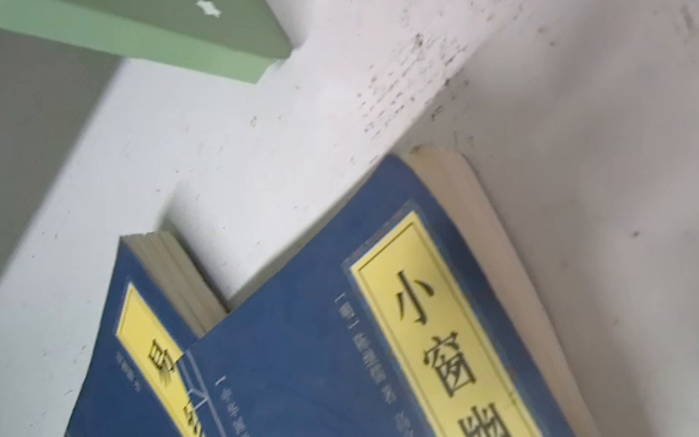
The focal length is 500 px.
**More than 60 centimetres between the camera and the surface at (33, 236)? (Y/N)**
N

**I'd like to know which is nearer the camera: the surface at (373, 253) or the surface at (315, 102).**
The surface at (373, 253)

**How distant is the surface at (315, 102) from the surface at (617, 76)?**
11.4 centimetres

**is the camera less than 30 centimetres away from the surface at (582, 380)
(Y/N)**
Y

**what is distance of the surface at (617, 76) to the camera**
12.3 centimetres

**In this picture, how far from the camera is the surface at (281, 111)?**
21.3 centimetres

**The surface at (315, 110) — depth?**
20.0 centimetres

